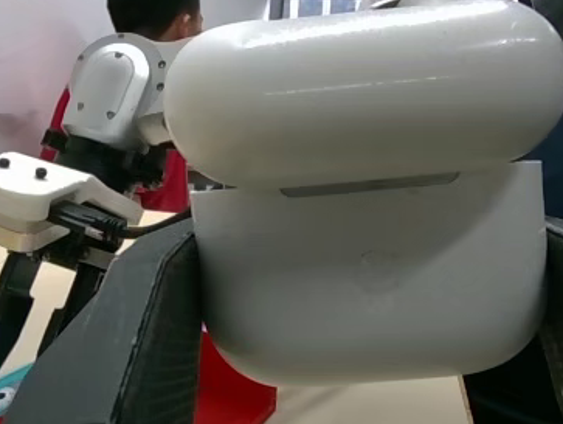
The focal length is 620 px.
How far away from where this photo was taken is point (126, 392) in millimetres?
62

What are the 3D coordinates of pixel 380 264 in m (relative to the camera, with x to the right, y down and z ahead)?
(0.014, 0.007, 0.086)

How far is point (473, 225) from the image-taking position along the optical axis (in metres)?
0.085

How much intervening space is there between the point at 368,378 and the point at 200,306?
0.027m

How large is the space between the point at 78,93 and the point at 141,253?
285 mm

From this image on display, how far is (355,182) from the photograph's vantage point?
0.276ft

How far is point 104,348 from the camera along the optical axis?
66 millimetres

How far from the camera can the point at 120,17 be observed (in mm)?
1201

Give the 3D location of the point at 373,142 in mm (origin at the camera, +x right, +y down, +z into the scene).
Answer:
(11, -9, 75)

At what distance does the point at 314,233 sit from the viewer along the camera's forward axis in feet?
0.283

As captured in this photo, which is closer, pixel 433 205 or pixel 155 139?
pixel 433 205

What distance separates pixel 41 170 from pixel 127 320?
234mm

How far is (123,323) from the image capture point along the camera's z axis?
6.9 centimetres

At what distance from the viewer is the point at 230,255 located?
8.8 cm

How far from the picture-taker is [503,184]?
84 millimetres

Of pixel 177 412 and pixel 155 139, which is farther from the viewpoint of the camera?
pixel 155 139

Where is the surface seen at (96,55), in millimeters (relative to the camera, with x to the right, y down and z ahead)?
(-106, -90, 352)

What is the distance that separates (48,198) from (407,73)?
0.744 feet

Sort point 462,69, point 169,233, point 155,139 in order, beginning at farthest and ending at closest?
point 155,139
point 169,233
point 462,69

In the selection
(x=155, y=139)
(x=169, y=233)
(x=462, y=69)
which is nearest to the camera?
(x=462, y=69)

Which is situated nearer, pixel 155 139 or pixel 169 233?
pixel 169 233

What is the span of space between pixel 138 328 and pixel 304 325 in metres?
0.027
